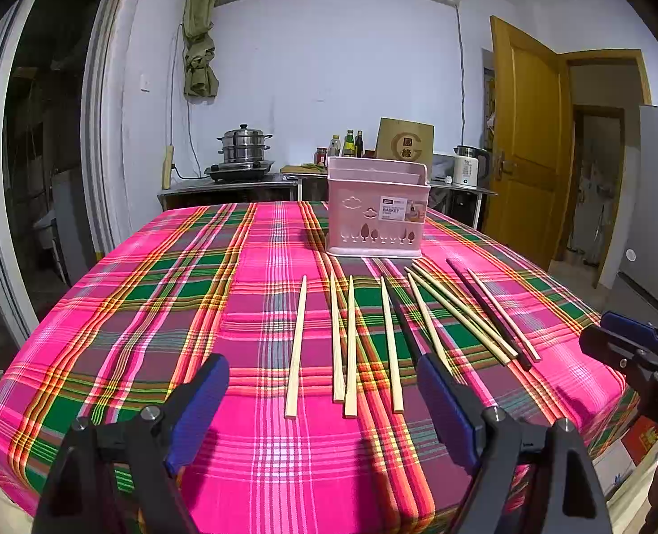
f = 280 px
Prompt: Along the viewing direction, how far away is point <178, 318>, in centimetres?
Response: Around 24.1 cm

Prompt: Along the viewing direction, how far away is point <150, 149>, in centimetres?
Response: Around 105.6 cm

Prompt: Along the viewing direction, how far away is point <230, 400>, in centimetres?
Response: Around 16.2 cm

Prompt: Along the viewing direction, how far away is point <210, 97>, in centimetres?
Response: Around 144.0 cm

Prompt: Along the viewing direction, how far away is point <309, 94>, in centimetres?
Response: Around 150.4 cm

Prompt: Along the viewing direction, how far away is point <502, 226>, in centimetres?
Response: Around 151.4 cm

